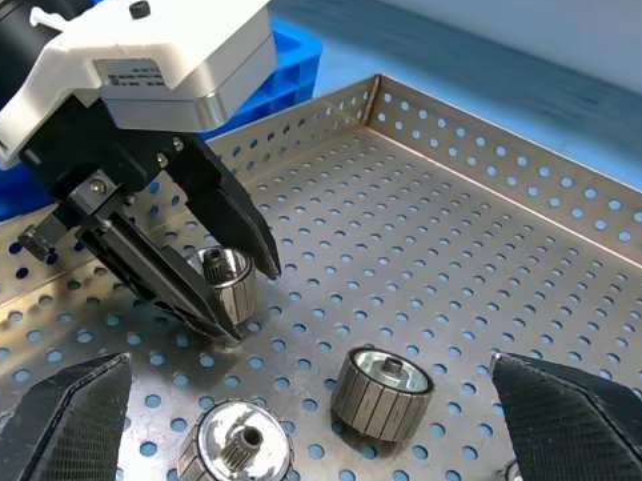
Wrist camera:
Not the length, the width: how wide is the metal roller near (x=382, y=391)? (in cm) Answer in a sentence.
The width across the metal roller near (x=382, y=391) works out to 3cm.
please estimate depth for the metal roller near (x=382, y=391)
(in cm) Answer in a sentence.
Seen from the camera, the metal roller near (x=382, y=391) lies at a depth of 19cm.
